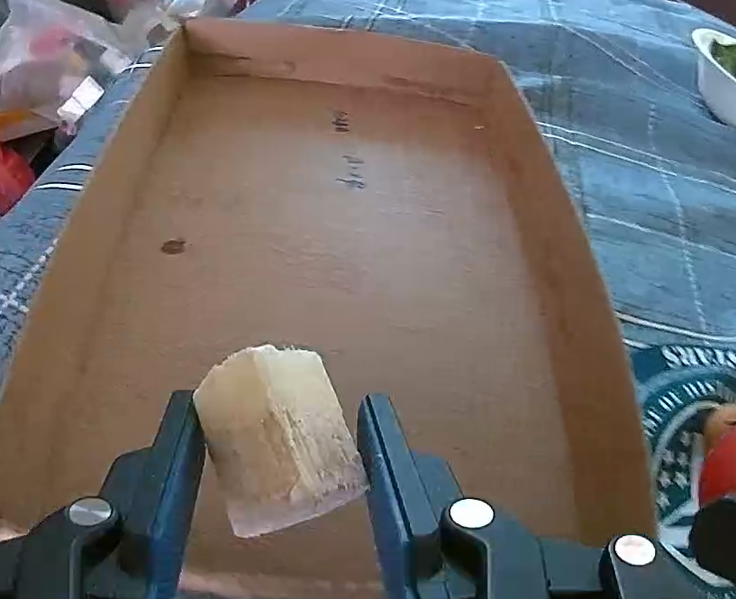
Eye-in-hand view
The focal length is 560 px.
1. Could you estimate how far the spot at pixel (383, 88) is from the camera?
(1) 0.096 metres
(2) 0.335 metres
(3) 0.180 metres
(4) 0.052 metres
(2)
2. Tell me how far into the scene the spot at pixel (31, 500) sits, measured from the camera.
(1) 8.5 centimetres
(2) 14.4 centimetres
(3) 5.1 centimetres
(2)
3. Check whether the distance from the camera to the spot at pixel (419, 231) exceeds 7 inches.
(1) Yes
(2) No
(1)
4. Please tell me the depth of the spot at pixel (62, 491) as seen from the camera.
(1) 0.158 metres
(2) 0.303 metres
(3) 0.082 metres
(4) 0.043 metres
(1)
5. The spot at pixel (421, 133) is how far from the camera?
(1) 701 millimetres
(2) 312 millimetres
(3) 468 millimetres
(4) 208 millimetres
(2)
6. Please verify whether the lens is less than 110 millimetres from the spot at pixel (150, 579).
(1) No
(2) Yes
(2)
